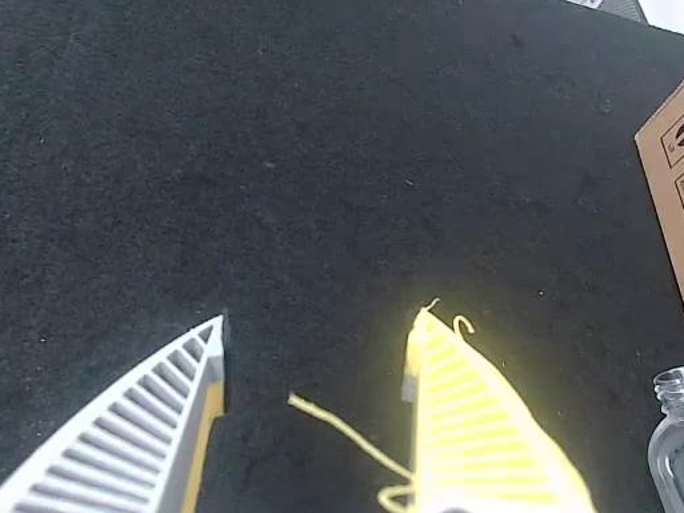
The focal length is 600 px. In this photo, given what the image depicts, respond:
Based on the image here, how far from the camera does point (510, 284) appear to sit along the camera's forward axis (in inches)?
10.21

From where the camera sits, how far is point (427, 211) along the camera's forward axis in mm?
271

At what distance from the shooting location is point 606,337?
0.257m

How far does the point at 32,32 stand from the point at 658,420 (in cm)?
30.7

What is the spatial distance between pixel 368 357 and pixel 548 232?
0.376 ft

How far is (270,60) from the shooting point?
30.1cm

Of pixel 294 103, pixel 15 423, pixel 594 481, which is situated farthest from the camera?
pixel 294 103

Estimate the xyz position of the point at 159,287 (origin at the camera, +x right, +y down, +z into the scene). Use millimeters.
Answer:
(-65, 11, 214)

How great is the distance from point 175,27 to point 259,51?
0.043m

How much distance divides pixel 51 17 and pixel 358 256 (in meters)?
0.183

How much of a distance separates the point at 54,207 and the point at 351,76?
0.530 feet

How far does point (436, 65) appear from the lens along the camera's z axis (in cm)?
33.5

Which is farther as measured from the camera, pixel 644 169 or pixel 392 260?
pixel 644 169

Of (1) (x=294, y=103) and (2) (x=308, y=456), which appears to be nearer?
(2) (x=308, y=456)

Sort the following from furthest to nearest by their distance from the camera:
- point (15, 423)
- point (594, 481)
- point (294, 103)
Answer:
point (294, 103) > point (594, 481) > point (15, 423)

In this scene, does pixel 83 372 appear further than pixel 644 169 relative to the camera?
No

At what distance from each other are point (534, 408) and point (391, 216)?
0.094 m

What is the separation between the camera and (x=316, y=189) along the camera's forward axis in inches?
10.25

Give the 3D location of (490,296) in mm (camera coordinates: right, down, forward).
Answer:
(60, 16, 253)

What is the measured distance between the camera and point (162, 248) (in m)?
0.223

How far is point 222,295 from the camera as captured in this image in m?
0.220

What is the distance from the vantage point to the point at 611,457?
22.5 centimetres

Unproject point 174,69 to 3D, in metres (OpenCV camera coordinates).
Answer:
(-0.078, -0.087, 0.278)
